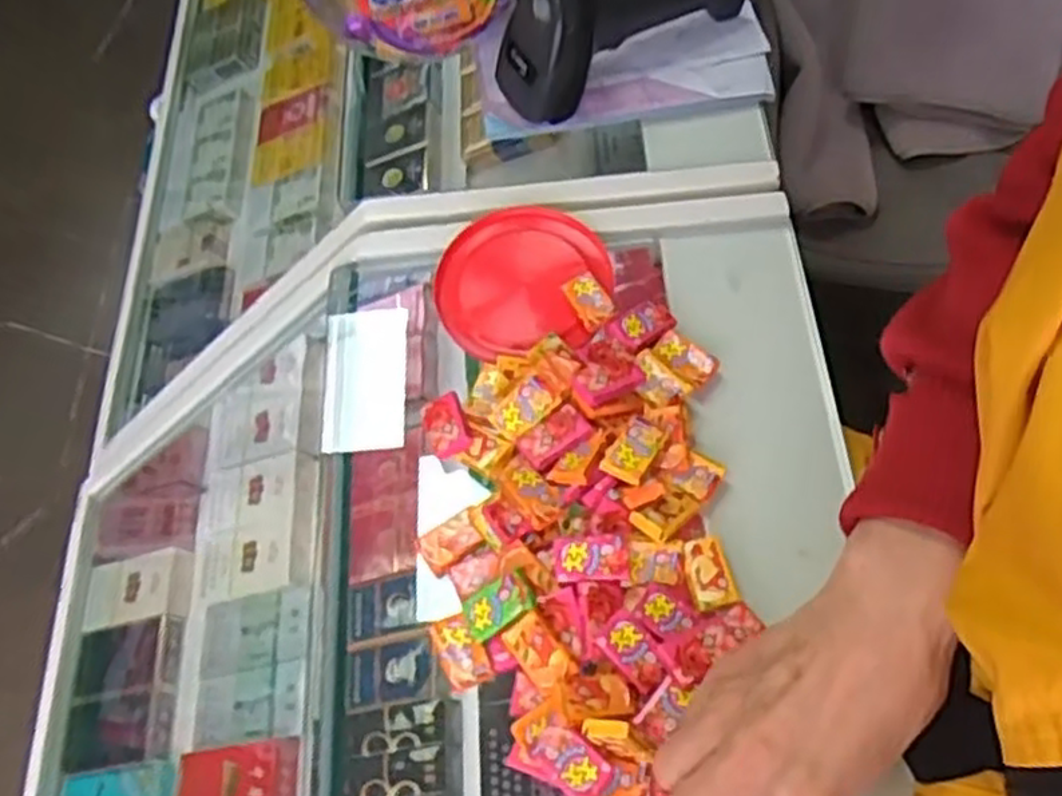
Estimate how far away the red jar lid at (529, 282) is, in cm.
53.7
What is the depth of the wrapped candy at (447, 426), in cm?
47.8
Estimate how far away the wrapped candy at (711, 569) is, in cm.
44.5
